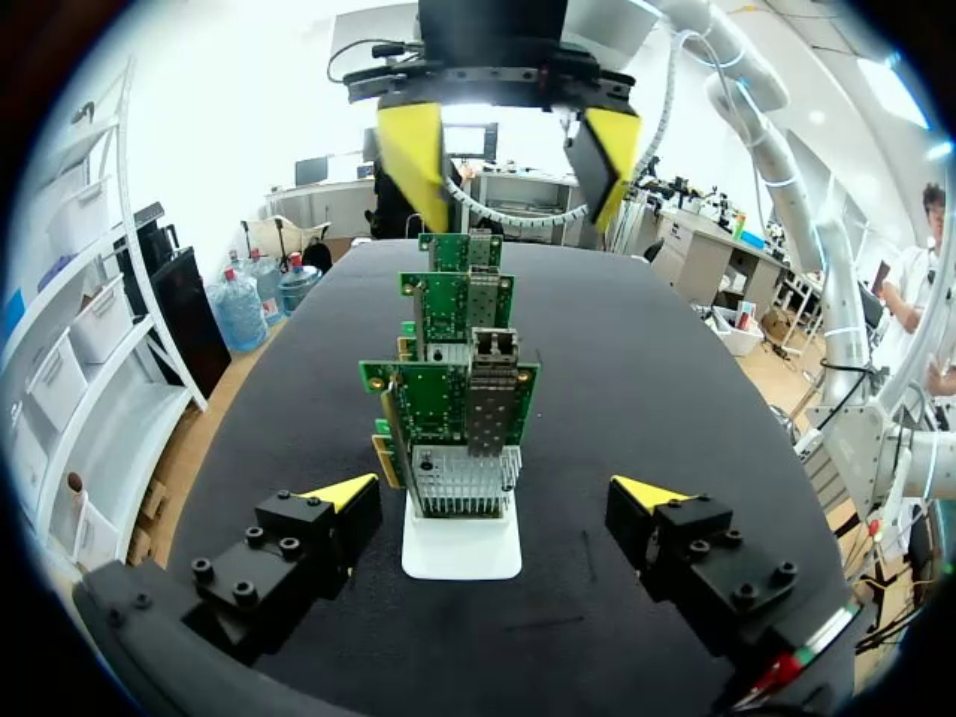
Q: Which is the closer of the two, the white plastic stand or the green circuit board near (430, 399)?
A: The green circuit board.
